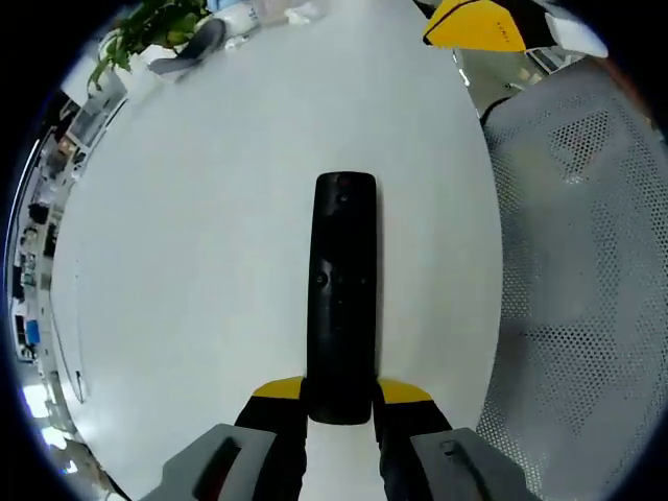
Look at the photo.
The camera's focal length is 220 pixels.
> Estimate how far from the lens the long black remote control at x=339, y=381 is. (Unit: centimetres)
10.2
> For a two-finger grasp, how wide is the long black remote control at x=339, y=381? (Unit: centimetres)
3.5
